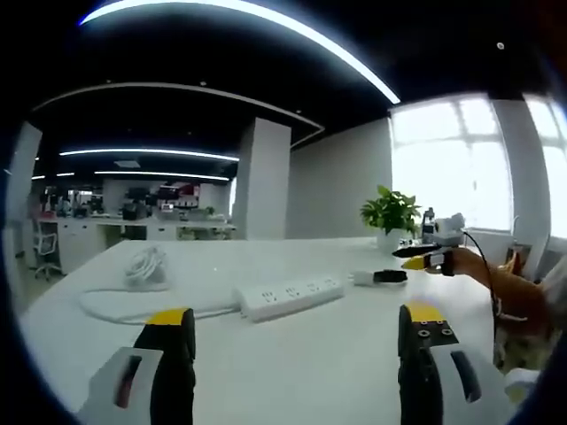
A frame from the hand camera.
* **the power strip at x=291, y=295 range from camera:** 1 ft
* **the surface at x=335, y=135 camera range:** 10 ft
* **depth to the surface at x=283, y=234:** 10 ft
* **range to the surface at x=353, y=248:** 3 ft
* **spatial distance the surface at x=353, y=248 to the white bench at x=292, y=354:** 3 ft
